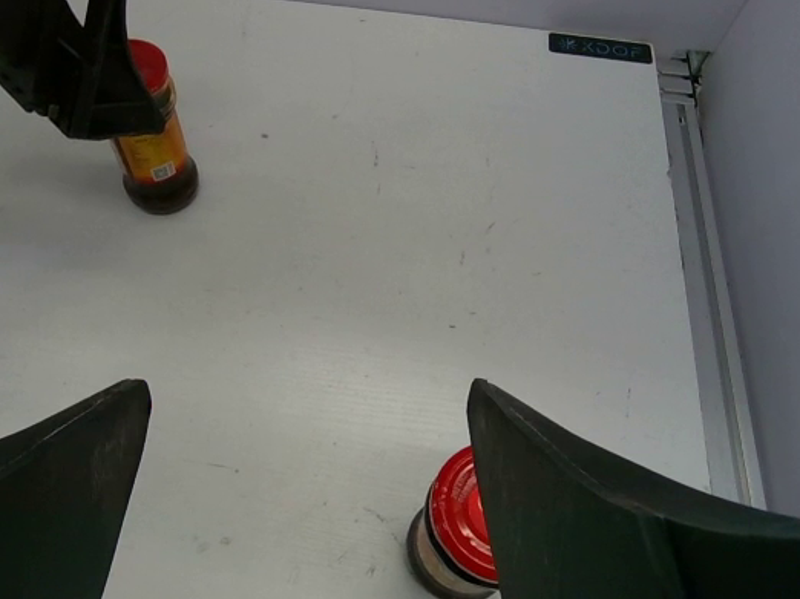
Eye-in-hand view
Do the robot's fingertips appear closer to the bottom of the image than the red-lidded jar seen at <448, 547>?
no
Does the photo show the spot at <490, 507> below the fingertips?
yes
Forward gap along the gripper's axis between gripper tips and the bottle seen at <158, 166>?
0.33 metres
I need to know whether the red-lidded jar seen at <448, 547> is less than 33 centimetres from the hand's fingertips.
yes
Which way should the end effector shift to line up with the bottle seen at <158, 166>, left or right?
left
